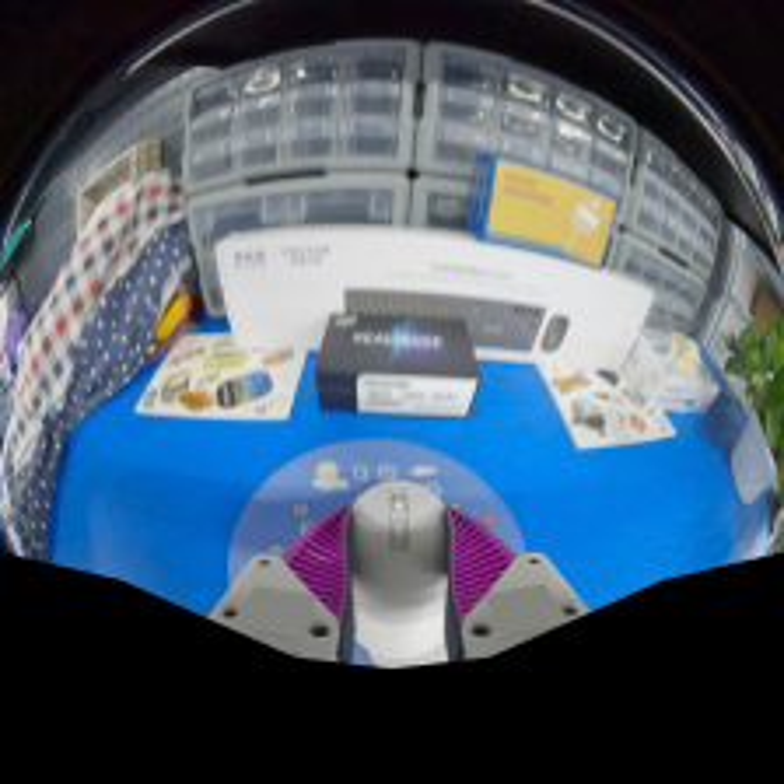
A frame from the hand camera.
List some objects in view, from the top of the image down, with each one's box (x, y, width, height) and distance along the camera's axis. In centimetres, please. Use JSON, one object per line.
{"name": "yellow and blue box", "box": [469, 154, 151, 112], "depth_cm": 22.6}
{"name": "white keyboard box", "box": [217, 228, 437, 143], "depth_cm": 30.2}
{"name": "black RealSense box", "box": [315, 315, 165, 101], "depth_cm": 26.1}
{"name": "sticker sheet", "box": [136, 332, 168, 88], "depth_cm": 31.0}
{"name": "sticker sheet", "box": [539, 368, 137, 80], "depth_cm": 30.7}

